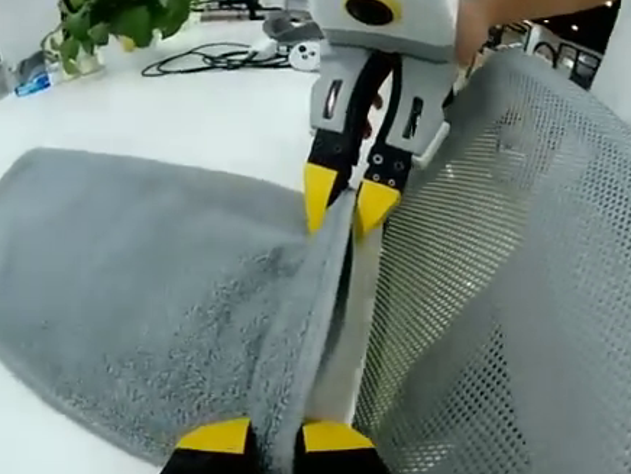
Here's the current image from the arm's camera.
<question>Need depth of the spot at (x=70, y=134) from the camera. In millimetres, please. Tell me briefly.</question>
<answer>Maybe 303 mm.</answer>
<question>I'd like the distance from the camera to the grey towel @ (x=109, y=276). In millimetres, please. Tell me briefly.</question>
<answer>I'd estimate 148 mm.</answer>
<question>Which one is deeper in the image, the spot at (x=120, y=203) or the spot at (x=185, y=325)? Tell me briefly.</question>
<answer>the spot at (x=120, y=203)</answer>
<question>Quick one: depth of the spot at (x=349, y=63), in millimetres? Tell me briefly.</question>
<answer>I'd estimate 161 mm.</answer>
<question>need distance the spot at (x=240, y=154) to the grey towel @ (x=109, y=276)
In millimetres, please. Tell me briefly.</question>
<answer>Just about 165 mm.</answer>
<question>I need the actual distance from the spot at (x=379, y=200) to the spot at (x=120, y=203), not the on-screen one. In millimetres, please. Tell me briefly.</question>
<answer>The distance is about 174 mm.</answer>
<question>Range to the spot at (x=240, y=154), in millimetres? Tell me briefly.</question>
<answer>272 mm, roughly.</answer>
